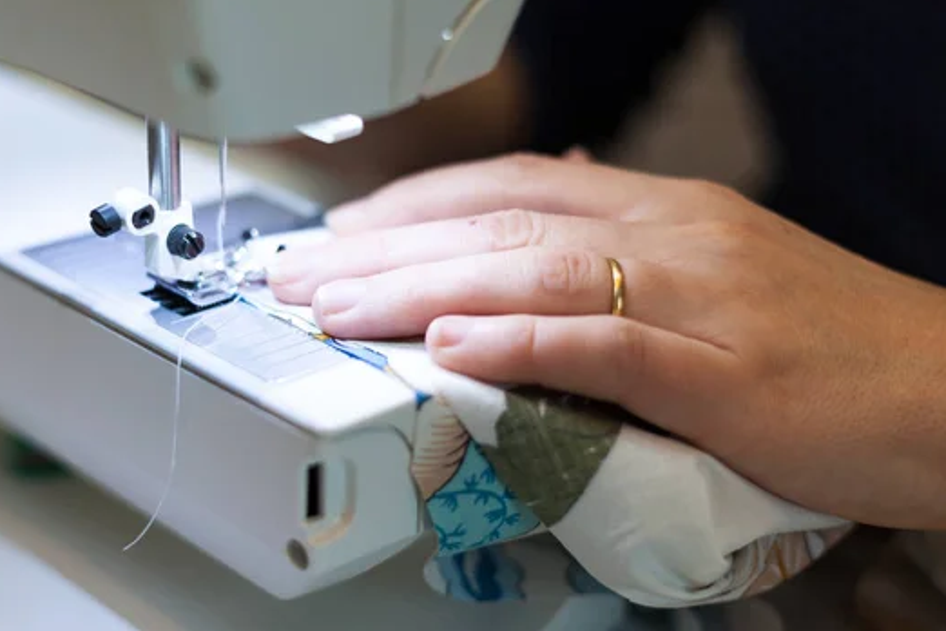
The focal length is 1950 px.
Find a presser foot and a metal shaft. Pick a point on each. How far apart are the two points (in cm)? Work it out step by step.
Presser foot: pixel (218, 278), depth ≈ 48.5 cm
Metal shaft: pixel (164, 164), depth ≈ 47.3 cm
Gap in the image plane ≈ 3.0 cm
Depth gap = 48.5 − 47.3 = 1.2 cm
Distance = √(gap in the image plane² + depth gap²) = √(3.0² + 1.2²) = 3.2 cm
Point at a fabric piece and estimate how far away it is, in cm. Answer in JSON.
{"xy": [627, 494], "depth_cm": 44.6}
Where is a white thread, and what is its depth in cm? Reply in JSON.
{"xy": [174, 436], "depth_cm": 45.5}
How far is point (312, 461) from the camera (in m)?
0.421
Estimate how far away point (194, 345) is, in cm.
45.2
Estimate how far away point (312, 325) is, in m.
0.468
